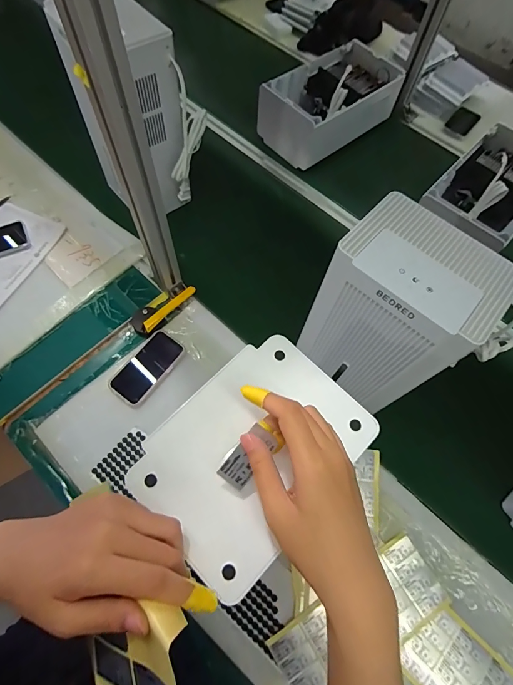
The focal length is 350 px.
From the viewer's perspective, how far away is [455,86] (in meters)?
1.031

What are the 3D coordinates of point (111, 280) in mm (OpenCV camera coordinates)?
(-316, -136, 771)

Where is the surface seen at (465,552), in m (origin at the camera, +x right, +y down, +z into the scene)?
(0.348, 0.349, 0.587)

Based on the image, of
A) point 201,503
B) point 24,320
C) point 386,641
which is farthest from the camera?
point 24,320

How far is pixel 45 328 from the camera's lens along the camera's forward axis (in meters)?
0.726

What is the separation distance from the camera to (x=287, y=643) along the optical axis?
0.536 meters

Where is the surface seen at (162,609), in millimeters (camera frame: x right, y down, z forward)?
(-57, 161, 214)

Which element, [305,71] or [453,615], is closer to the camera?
[453,615]

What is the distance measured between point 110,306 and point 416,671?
0.823 metres

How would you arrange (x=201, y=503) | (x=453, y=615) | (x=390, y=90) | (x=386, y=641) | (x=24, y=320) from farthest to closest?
(x=390, y=90) > (x=24, y=320) > (x=453, y=615) > (x=201, y=503) > (x=386, y=641)

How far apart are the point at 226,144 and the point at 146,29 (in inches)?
14.53

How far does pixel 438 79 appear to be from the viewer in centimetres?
102.9

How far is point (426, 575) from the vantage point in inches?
22.80

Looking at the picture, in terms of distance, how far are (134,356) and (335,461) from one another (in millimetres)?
551

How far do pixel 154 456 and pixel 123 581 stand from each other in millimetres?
101

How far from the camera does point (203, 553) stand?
0.278 metres

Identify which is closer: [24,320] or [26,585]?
[26,585]

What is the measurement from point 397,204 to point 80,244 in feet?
2.223

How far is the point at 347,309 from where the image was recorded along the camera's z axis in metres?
0.474

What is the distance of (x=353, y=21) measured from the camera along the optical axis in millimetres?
1122

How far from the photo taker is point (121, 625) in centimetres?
20.8

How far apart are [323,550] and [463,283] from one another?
330 mm
